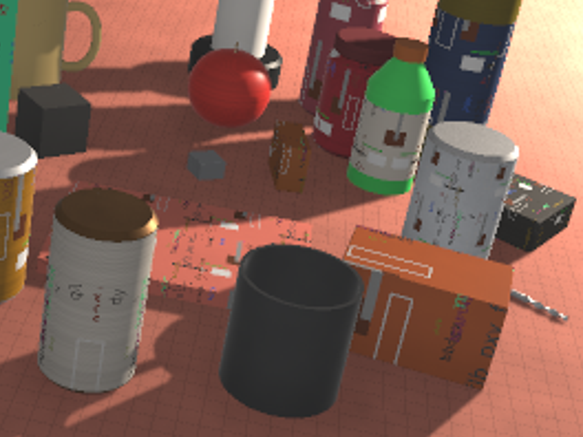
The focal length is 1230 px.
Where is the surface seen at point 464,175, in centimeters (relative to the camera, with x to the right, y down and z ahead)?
(13.6, -3.4, 99.5)

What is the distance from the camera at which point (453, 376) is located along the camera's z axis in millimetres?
893

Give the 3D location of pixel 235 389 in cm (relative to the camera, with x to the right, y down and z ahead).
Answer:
(-3.7, 11.4, 82.2)

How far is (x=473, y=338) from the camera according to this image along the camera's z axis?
877 mm

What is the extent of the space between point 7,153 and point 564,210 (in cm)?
53.0

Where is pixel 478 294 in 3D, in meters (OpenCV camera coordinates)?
(0.128, 0.052, 0.871)

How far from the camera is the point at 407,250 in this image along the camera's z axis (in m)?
0.91

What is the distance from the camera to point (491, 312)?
0.87 metres

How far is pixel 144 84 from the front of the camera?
4.228 feet

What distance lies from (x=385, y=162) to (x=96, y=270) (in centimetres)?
45.0

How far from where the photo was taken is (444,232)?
40.11 inches

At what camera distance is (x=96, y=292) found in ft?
2.48

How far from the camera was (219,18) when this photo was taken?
1.30m

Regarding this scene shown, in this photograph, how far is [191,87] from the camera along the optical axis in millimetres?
1200
